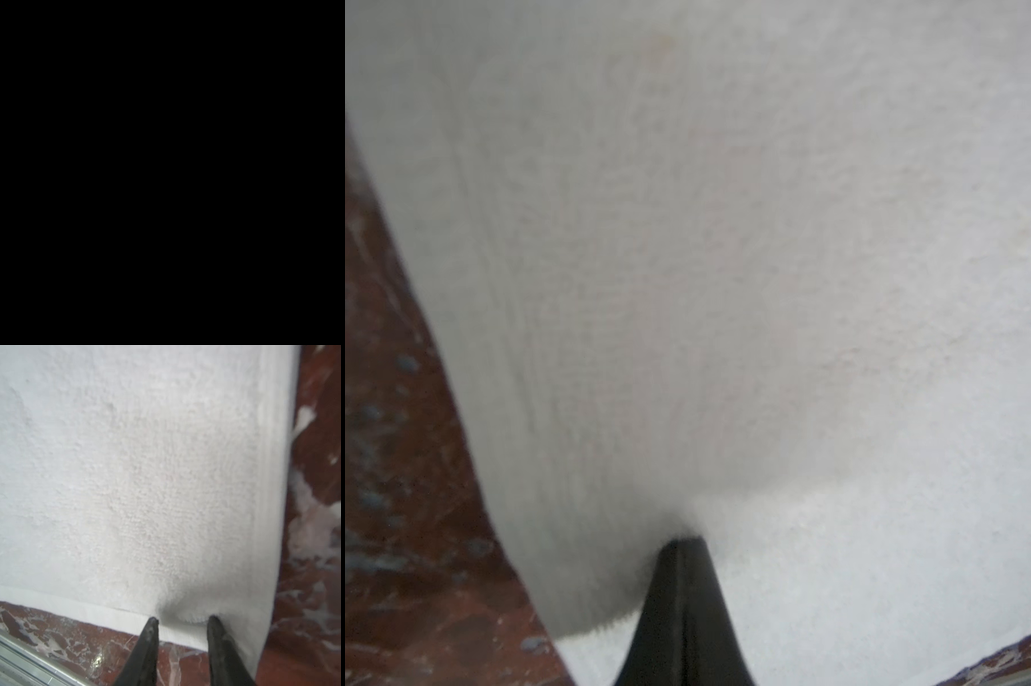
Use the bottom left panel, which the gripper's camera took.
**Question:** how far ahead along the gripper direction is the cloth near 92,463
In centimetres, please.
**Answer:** 2.0cm

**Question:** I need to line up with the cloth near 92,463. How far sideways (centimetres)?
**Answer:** left 3.6cm

